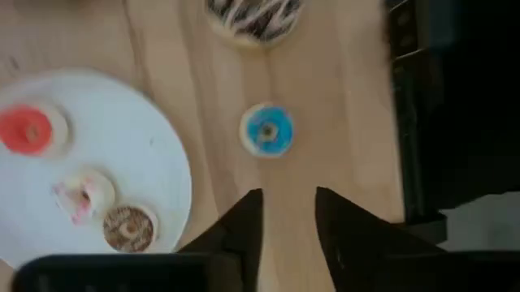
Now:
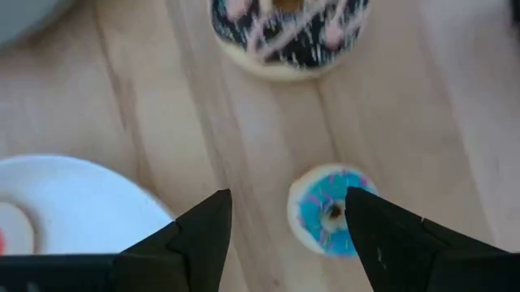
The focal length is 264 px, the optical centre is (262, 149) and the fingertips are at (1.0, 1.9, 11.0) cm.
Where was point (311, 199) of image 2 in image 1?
[253, 119]
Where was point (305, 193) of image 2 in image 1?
[250, 116]
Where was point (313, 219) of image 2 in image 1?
[254, 132]
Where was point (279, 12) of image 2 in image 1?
[246, 5]
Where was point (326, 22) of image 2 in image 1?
[274, 15]
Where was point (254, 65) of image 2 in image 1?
[228, 36]
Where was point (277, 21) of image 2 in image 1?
[244, 10]
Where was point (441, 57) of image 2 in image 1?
[344, 48]
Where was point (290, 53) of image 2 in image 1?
[250, 32]
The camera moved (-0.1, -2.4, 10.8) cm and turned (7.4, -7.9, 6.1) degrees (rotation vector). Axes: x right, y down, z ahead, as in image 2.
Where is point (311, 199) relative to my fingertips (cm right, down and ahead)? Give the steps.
Same point in image 1: (253, 119)
Lens distortion: small
Corrected for the turn = (253, 119) rotated by (-7.4, 7.9, -6.1) degrees = (288, 152)
Shift in y = 152 − 199 = -47 px
Pixels from centre = 152 − 149 = 3 px
Depth = (focal length × move down − pixels from centre × move ahead) / shift = (264 × (-2.4) − 3 × 10.8) / (-47) = (-633.6 − 32.4) / (-47) = -666 / (-47) = 14.2 cm
Right of the camera = (x − centre x) × depth / focal length = (311 − 262) × 14.2 / 264 = 2.6 cm
Down from the camera = (y − centre y) × depth / focal length = (199 − 149) × 14.2 / 264 = 2.7 cm
Offset = (right, down, depth) − fingertips = (2.6, 2.7, 14.2) − (1.0, 1.9, 11.0) = (1.6, 0.8, 3.2) cm
Is that point where the fingertips would close? no
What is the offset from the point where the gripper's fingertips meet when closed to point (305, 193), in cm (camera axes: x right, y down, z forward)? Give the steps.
Same point in image 1: (250, 116)
Lens distortion: small
Corrected for the turn = (250, 116) rotated by (-7.4, 7.9, -6.1) degrees = (285, 150)
Shift in y = 150 − 193 = -43 px
Pixels from centre = 150 − 149 = 1 px
Depth = (focal length × move down − pixels from centre × move ahead) / shift = (264 × (-2.4) − 1 × 10.8) / (-43) = (-633.6 − 10.8) / (-43) = -644.4 / (-43) = 15.0 cm
Right of the camera = (x − centre x) × depth / focal length = (305 − 262) × 15.0 / 264 = 2.4 cm
Down from the camera = (y − centre y) × depth / focal length = (193 − 149) × 15.0 / 264 = 2.5 cm
Offset = (right, down, depth) − fingertips = (2.4, 2.5, 15.0) − (1.0, 1.9, 11.0) = (1.4, 0.6, 4.0) cm
Is that point where the fingertips would close? no
